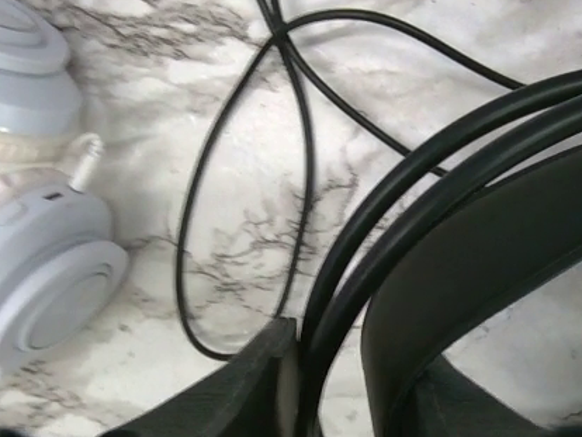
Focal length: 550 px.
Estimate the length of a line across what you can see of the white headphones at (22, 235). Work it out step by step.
Physical span ≈ 15.1 cm
Opposite edges: (22, 6), (22, 366)
Span in pixels = 366 - 6 = 360 px
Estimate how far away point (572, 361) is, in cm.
24.7
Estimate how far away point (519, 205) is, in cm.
11.6
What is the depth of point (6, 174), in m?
0.212
